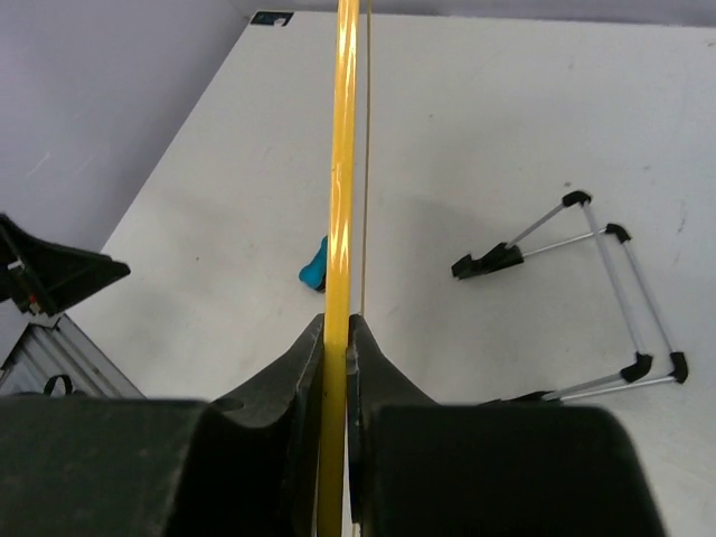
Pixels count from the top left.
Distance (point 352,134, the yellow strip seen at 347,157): 0.7 cm
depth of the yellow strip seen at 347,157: 12.5 cm
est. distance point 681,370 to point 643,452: 41.9 cm
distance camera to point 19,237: 38.6 cm
